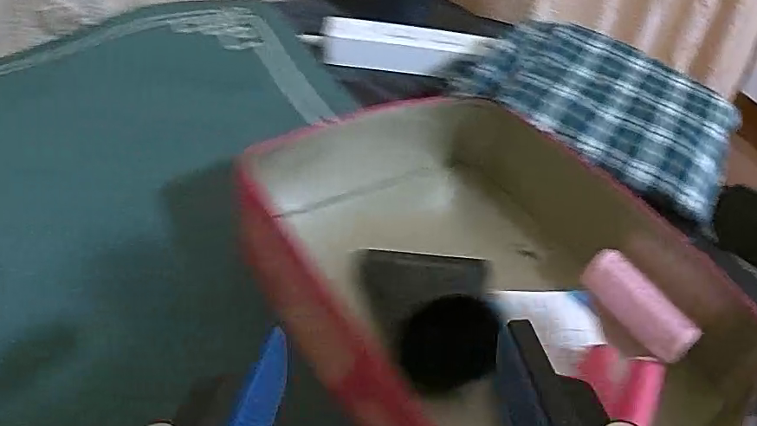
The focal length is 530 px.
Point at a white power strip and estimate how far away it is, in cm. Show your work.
Position in the image: (365, 45)
Edges: (323, 39), (463, 57)
Size in the image = √((463 − 323)² + (57 − 39)²) = 141 px
Physical size ≈ 12.5 cm
Depth = focal length × physical size / size in the image = 530 × 12.5 / 141 = 47.0 cm
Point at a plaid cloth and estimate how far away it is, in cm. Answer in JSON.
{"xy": [621, 107], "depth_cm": 35.6}
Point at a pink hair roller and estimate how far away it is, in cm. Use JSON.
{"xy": [616, 283], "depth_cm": 26.7}
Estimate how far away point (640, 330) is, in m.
0.255
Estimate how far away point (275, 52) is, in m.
0.439
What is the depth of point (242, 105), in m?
0.383
